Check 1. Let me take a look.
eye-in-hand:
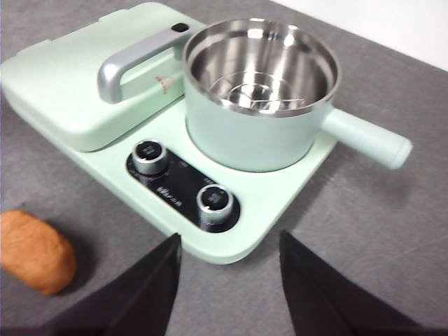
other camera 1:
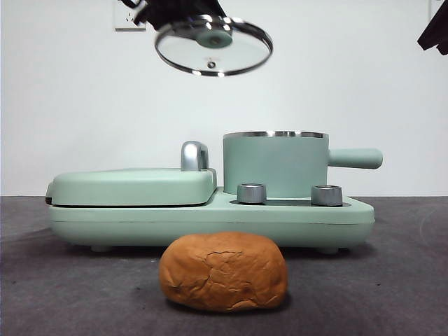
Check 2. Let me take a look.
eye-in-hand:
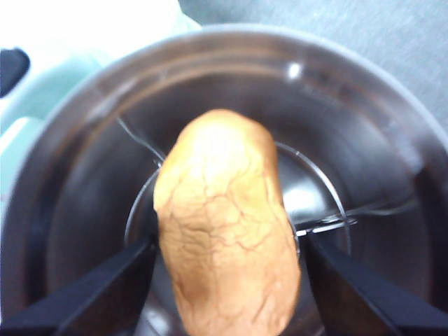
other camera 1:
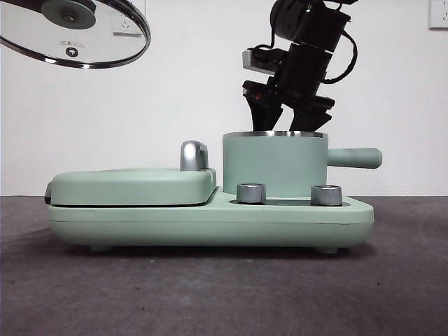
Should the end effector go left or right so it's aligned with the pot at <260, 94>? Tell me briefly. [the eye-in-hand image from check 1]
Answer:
I'd say right.
